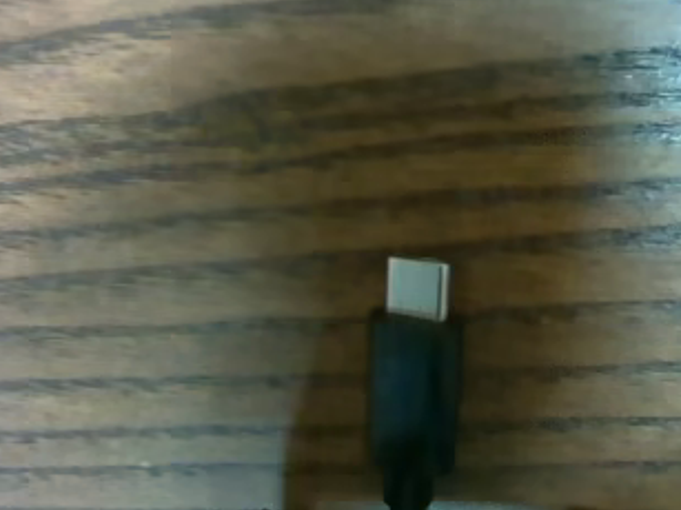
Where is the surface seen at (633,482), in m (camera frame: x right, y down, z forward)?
(0.039, 0.030, 0.090)

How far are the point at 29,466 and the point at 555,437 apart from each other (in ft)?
0.249

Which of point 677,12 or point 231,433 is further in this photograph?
point 231,433

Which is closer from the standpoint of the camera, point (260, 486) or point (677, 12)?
point (677, 12)

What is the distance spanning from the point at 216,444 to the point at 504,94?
62mm

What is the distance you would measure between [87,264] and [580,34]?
0.232 feet

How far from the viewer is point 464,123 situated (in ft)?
0.291

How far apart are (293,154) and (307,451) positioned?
0.040 meters

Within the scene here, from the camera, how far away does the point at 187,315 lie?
3.98 inches

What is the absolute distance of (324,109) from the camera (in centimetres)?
9.2

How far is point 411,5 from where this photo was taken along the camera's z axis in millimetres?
88

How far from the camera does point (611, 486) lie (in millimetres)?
91

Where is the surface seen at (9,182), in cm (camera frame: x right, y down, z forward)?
(-4.3, -0.9, 10.4)

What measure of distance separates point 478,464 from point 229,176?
0.050 m

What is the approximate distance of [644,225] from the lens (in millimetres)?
85

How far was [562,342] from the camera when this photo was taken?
0.090m

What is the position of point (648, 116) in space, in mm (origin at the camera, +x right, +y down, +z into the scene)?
(37, -17, 83)

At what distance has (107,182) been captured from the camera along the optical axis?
101 millimetres

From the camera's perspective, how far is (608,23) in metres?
0.083

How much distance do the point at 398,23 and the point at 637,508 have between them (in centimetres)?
7.0
